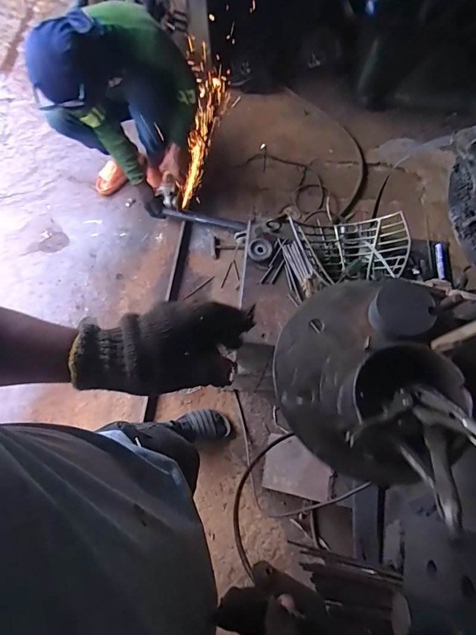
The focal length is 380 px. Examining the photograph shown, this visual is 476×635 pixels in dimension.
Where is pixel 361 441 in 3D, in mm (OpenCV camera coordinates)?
(136, 136, 421)

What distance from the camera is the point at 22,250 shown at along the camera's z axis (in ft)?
5.419

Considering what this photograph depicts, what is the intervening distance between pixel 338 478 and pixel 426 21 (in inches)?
65.90

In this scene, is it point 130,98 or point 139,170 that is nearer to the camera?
point 130,98

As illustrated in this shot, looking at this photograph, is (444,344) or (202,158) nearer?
(444,344)

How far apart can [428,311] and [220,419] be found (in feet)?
3.007

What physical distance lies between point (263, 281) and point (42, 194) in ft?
4.578

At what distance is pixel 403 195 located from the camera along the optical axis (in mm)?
1633

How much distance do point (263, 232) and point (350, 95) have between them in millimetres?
1323

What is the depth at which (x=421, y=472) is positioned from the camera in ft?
1.035

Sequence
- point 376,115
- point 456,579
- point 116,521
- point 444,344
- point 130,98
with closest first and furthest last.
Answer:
point 116,521 → point 444,344 → point 456,579 → point 130,98 → point 376,115

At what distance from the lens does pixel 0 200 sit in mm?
1823

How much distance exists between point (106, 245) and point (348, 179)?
106.1 cm

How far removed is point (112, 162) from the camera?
165.3 centimetres

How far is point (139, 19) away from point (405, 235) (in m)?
0.991

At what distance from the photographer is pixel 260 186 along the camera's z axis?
5.353 feet

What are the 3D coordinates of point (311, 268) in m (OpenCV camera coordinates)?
(0.159, -0.106, 0.826)

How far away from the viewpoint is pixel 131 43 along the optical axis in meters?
1.060

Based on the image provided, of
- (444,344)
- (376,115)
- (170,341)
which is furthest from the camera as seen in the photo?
(376,115)

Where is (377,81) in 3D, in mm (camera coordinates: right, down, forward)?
(632, -1067, 1734)

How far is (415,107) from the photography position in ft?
5.686

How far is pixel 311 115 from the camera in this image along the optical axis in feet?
6.051
